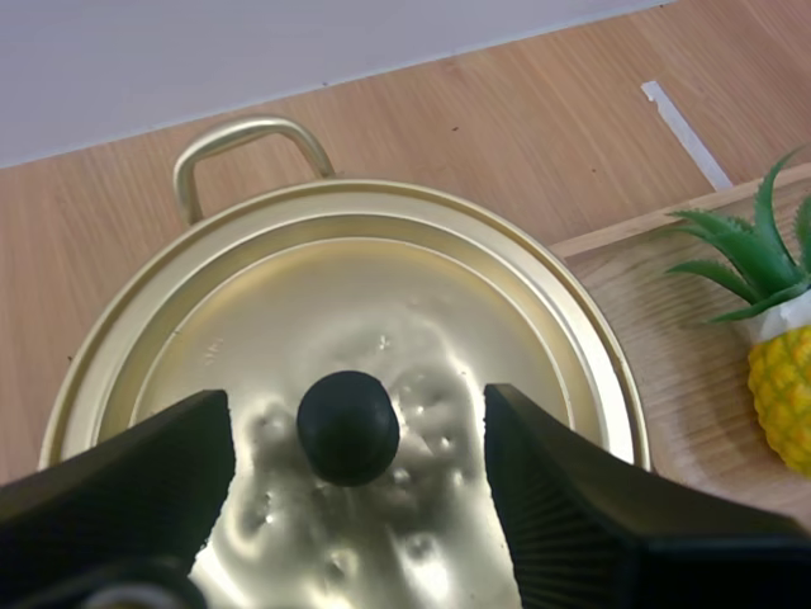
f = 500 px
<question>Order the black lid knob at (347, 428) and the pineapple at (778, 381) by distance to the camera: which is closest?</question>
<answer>The black lid knob is nearer the lens.</answer>
